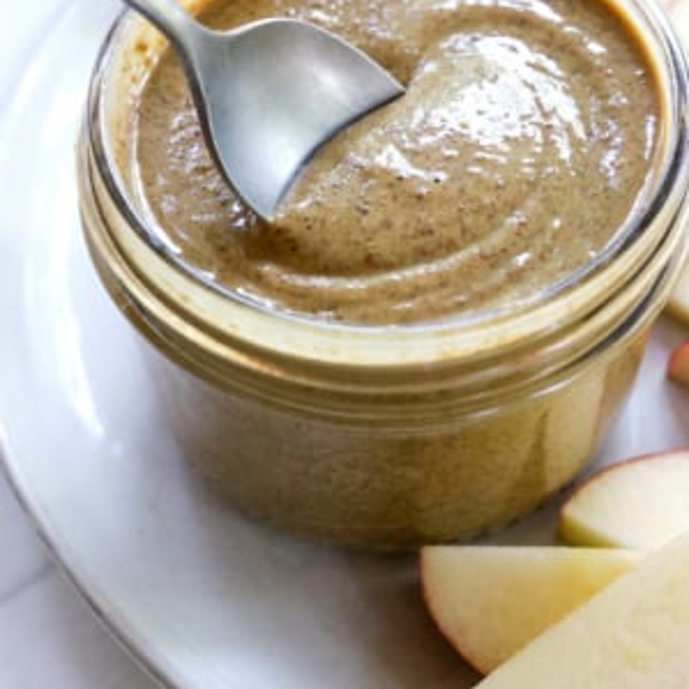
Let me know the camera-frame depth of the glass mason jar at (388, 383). Roughly 0.359 meters.
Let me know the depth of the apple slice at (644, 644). Roughly 0.362 meters.
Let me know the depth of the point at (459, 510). Roughly 0.391 meters.
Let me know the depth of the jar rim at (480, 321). Roughly 0.353 meters.
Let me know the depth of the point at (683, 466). Roughly 0.394 meters.
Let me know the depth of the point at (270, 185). Roughly 0.381 meters.
